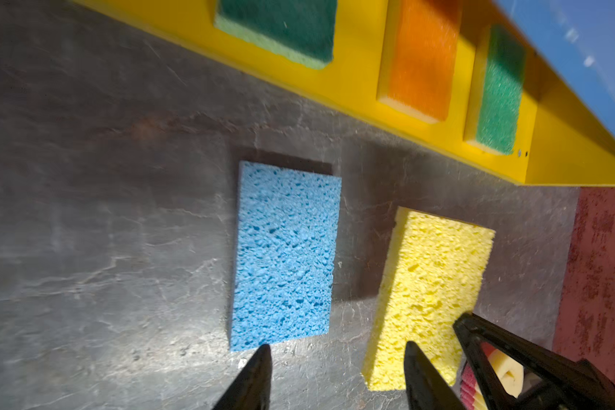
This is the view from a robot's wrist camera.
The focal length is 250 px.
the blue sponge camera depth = 179mm
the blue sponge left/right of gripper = left
